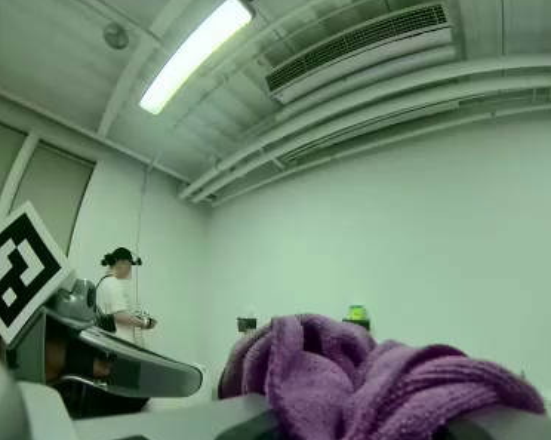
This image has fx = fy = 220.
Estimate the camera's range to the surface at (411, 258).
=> ~137.0cm
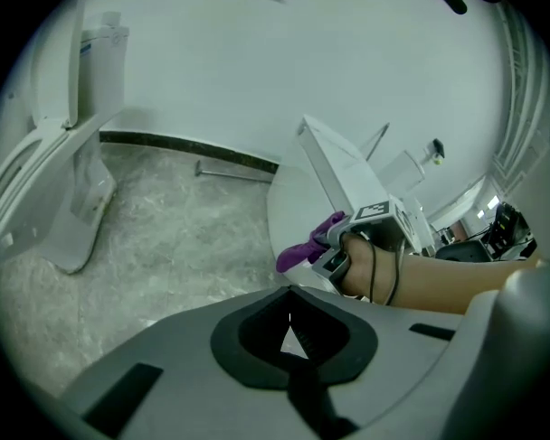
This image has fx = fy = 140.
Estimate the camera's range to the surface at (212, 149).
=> ~83.4cm
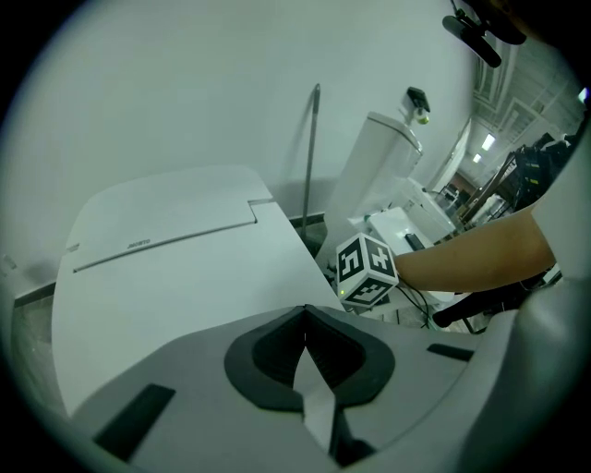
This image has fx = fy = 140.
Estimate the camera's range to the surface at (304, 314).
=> ~9.9cm
